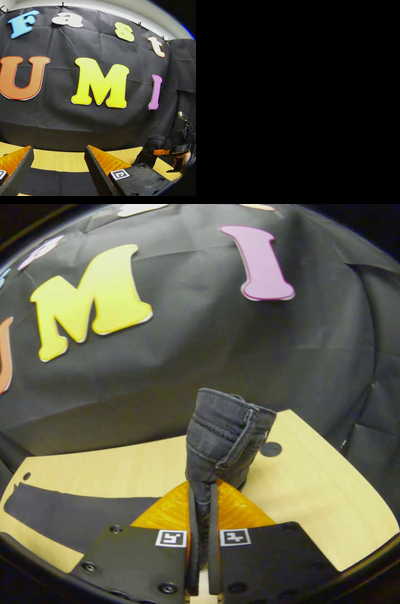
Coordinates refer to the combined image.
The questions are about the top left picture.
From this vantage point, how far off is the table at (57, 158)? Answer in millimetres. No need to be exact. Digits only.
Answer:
443
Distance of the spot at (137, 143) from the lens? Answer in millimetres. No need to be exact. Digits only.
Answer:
746
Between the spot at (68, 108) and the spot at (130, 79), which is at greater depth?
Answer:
spot at (130, 79)
